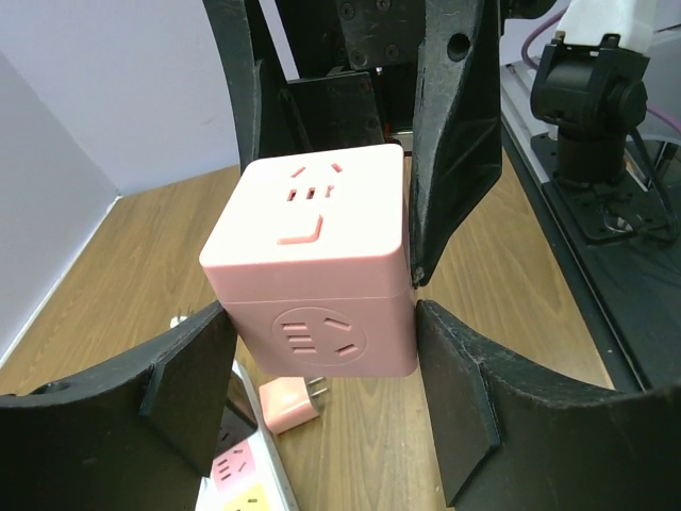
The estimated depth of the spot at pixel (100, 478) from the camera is 0.066 m.
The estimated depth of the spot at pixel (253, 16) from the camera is 0.165 m.
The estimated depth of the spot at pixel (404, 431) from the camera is 0.329 m.
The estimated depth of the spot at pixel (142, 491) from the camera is 0.079 m.
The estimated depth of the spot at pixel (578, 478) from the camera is 0.054 m.
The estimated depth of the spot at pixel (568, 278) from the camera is 0.385 m.
